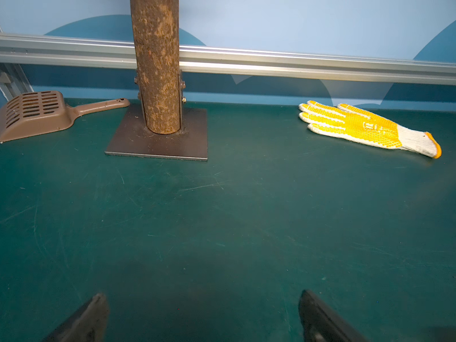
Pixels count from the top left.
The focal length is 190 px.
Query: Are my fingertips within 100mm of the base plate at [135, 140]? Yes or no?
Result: no
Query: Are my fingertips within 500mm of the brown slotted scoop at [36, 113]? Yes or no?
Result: yes
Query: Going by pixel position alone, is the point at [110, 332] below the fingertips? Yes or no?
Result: yes
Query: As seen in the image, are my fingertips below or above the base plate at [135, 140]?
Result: below
